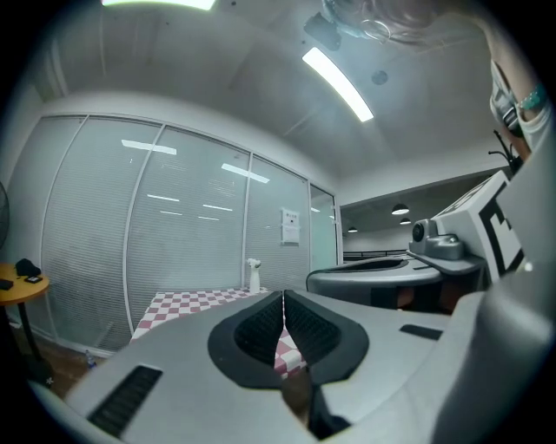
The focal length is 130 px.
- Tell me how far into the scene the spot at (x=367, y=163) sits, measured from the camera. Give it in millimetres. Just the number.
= 2349
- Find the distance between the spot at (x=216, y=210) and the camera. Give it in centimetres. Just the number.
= 123
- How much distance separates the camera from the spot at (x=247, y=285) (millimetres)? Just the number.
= 1286
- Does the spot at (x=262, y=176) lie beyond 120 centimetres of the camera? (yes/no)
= yes
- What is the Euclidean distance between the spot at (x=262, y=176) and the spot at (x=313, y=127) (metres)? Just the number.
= 1.52
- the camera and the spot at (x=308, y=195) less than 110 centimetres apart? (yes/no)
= no
